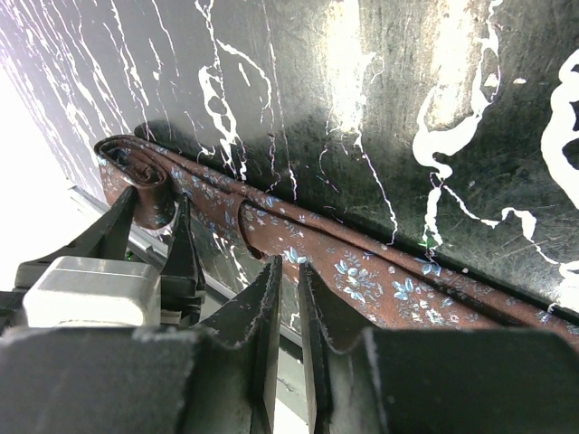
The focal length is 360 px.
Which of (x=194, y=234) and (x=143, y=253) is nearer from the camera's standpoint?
(x=194, y=234)

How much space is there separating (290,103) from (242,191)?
70 mm

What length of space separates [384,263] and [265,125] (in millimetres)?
90

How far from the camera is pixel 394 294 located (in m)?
0.16

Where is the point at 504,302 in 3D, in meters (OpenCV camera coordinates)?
(0.079, 0.030, 0.131)

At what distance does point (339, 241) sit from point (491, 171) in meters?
0.08

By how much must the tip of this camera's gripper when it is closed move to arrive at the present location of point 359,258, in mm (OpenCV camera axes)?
(33, -2, 19)

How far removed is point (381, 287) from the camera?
168 mm

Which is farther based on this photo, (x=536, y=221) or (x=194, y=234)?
(x=194, y=234)

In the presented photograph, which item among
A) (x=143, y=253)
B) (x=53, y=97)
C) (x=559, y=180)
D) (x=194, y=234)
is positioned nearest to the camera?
(x=559, y=180)

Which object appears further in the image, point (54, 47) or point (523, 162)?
point (54, 47)

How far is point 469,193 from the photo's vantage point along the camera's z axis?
12.4 centimetres

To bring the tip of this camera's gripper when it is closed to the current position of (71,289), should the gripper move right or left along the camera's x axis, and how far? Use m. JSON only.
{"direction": "left", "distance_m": 0.078}

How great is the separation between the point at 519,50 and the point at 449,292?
9.1 cm

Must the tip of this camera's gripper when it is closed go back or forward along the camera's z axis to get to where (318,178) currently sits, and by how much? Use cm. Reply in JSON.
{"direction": "forward", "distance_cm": 2.5}

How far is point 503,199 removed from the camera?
11.7 centimetres

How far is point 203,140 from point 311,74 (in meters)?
0.11

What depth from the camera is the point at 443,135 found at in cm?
11.9

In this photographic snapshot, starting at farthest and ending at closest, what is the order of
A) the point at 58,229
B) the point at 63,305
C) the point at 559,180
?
the point at 58,229
the point at 63,305
the point at 559,180

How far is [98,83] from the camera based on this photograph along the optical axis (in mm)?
305

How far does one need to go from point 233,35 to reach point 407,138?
95mm

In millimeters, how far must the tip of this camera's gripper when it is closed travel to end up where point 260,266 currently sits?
123

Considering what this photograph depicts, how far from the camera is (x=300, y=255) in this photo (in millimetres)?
200

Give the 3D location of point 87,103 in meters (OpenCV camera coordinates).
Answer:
(-0.206, -0.117, 0.351)

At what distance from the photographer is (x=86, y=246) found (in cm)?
21.2

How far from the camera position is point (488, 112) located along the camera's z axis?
0.11 m

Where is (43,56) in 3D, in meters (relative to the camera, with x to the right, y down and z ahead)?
(-0.263, -0.173, 0.369)
